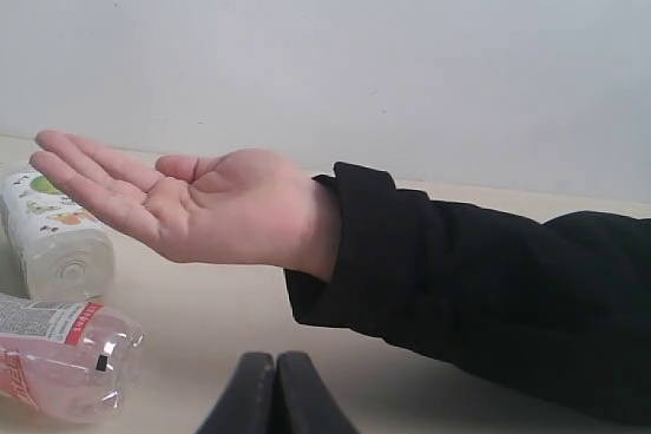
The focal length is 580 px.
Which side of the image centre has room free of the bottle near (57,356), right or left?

right

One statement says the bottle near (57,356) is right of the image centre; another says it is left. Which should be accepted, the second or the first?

the second

